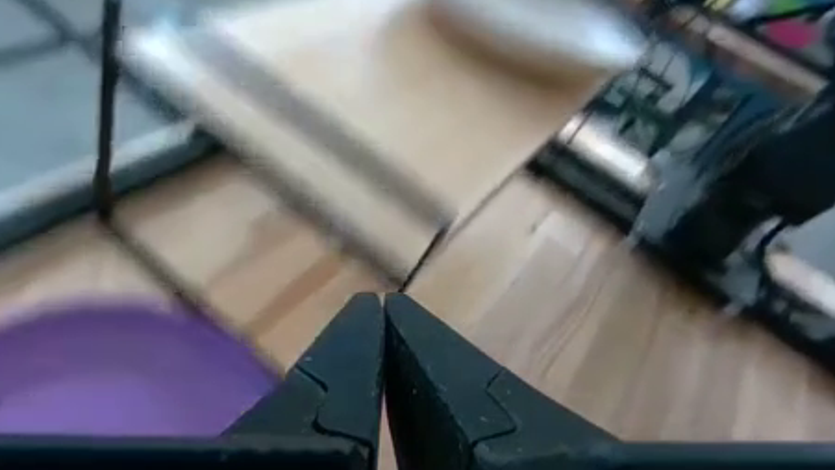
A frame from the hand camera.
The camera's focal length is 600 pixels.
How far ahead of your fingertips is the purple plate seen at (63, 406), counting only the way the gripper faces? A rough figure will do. 16 centimeters
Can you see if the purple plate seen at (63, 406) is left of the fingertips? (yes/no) Yes
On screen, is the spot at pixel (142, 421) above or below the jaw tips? Below
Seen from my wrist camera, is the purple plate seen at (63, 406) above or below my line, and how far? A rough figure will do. Down: 14 centimeters
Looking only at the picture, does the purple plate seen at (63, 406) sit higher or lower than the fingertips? Lower
